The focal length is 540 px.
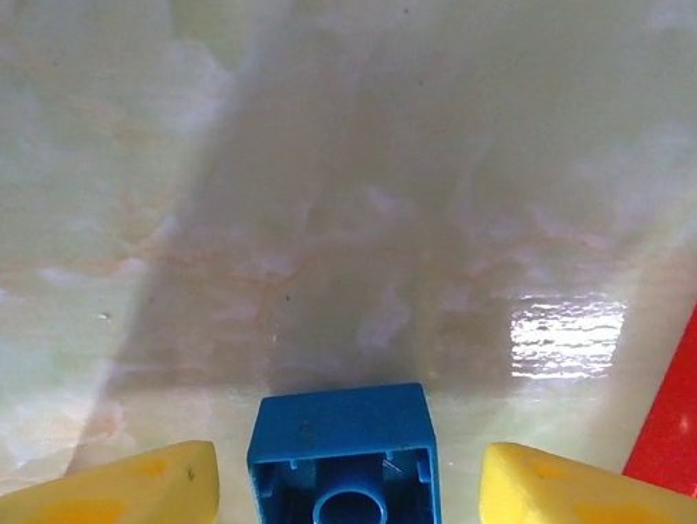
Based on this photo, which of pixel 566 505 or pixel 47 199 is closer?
pixel 566 505

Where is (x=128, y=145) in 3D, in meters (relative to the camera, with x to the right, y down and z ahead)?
(-0.039, -0.021, 0.096)

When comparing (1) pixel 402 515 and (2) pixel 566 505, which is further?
(1) pixel 402 515

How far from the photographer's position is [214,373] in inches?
4.33

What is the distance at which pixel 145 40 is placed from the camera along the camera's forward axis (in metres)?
0.090

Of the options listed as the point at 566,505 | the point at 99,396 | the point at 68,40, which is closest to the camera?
the point at 566,505

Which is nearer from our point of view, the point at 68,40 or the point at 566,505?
the point at 566,505

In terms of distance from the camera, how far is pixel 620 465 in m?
0.118

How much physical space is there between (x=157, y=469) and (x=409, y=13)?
8.2cm

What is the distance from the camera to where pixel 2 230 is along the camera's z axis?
0.100m

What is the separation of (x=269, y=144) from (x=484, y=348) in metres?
0.058

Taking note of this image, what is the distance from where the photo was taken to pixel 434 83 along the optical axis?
93 mm

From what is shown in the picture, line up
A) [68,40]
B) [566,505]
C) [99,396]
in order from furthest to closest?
[99,396], [68,40], [566,505]

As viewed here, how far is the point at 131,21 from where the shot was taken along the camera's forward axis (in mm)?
89

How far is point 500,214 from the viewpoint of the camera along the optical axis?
10.0cm

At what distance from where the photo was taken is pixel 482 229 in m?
0.101

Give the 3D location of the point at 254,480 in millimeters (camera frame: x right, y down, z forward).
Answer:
(-16, 37, 91)

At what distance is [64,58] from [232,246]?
43 mm

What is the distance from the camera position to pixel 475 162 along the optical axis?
97 millimetres

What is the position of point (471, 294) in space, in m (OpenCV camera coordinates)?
(0.024, 0.006, 0.105)

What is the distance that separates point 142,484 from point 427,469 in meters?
0.047

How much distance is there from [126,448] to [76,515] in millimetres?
46

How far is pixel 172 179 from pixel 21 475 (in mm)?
77
